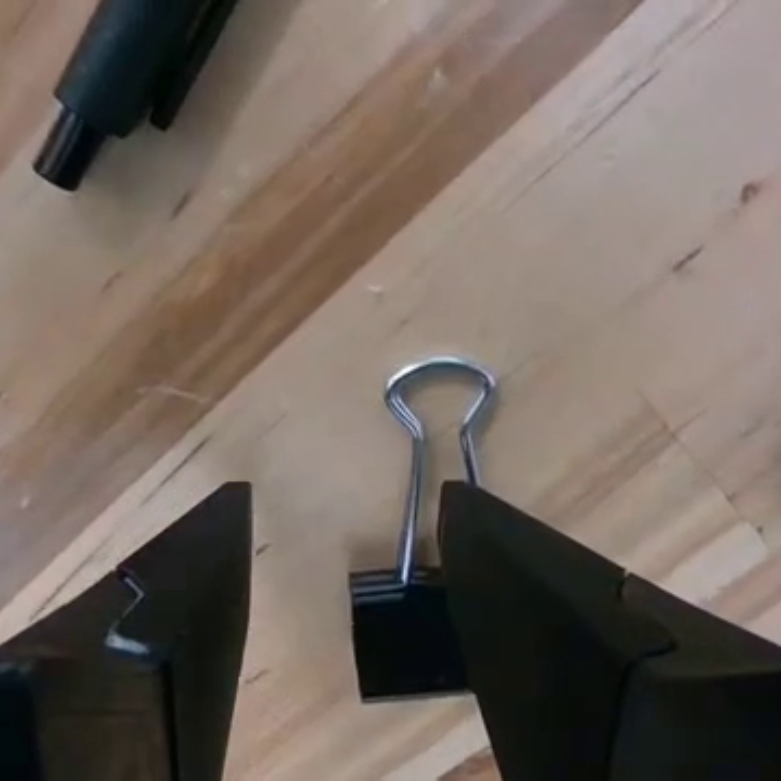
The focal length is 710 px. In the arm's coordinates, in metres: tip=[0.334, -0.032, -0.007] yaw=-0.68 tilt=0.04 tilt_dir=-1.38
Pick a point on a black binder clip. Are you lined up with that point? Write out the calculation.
Black binder clip: pixel (406, 619)
Where the gripper would land: (355, 496)
Error right in the picture: about 0.008 m
Error up in the picture: about -0.019 m
Picture right, in the arm's axes = (cos(yaw), sin(yaw)) = (cos(-0.68), sin(-0.68)) = (0.778, -0.629)
Picture up, in the arm's axes = (-sin(yaw), cos(yaw)) = (0.629, 0.778)
Move = error right * picture right + error up * picture up = 0.008 * (0.778, -0.629) + (-0.019) * (0.629, 0.778) = (-0.006, -0.020) m
New position = tip + move = (0.334, -0.032) + (-0.006, -0.020) = (0.328, -0.052) m
Distance to move = sqrt((-0.006)^2 + (-0.020)^2) = 0.021 m
Lined up (within 0.02 m)? 0.021 >= 0.02, so no
